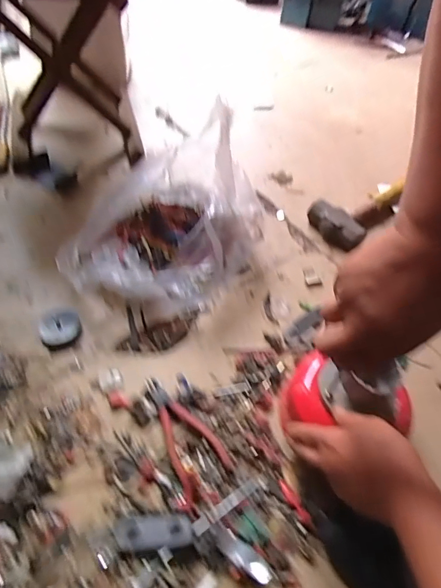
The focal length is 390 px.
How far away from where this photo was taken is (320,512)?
0.444 m

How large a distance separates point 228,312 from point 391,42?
1.399m

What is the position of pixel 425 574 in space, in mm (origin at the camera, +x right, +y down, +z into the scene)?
(146, 201, 282)

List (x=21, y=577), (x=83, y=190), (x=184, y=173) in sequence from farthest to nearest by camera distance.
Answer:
(x=83, y=190), (x=184, y=173), (x=21, y=577)

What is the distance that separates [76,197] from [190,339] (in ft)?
1.229

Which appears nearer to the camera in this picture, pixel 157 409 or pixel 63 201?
pixel 157 409

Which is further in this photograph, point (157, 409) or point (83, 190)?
point (83, 190)

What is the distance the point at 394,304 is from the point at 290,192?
1.977ft

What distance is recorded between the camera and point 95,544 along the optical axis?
1.357ft

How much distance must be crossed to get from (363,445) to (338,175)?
0.746 m

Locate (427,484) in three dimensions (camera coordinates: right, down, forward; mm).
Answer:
(166, 152, 316)

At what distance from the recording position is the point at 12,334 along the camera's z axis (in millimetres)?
557

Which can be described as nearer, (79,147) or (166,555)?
(166,555)

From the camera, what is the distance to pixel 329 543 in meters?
0.419

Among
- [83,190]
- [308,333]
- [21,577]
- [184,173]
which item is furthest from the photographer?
[83,190]

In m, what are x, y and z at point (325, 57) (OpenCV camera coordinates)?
(0.348, -0.786, 1.312)

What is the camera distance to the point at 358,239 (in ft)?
2.285

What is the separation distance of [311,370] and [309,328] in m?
0.100

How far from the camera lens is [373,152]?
98.0 cm

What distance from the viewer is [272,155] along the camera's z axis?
0.927 meters

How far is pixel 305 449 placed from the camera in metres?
0.422

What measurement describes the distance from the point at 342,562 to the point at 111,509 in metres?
0.252

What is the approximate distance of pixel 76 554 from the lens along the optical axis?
0.407 meters
